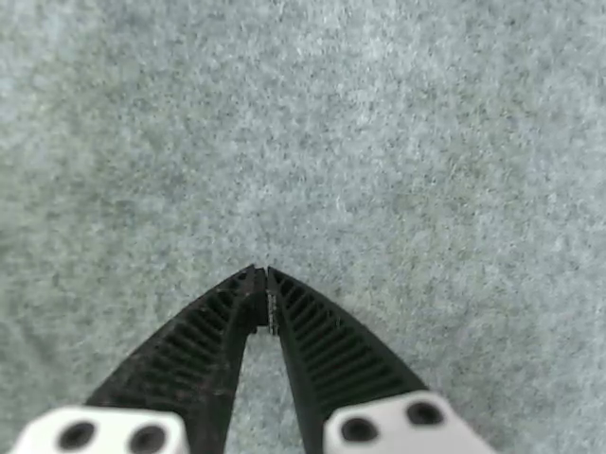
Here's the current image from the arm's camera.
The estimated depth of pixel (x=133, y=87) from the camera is 4.7 inches.
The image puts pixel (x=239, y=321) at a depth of 4.3 inches.
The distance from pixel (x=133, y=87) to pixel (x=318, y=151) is 2.2 inches.
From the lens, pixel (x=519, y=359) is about 5.9 inches away.
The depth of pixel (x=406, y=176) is 5.4 inches.
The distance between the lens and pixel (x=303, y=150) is 5.2 inches.
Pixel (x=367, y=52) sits 5.2 inches from the camera.
